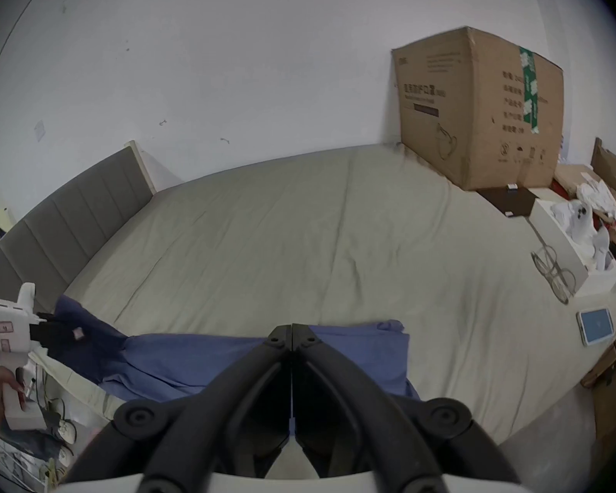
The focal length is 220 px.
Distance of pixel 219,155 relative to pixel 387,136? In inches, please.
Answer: 36
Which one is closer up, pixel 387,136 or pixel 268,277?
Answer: pixel 268,277
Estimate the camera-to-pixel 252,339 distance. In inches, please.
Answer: 12
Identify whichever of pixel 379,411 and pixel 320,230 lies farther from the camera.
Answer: pixel 320,230
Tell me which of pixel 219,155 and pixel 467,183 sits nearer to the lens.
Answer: pixel 467,183
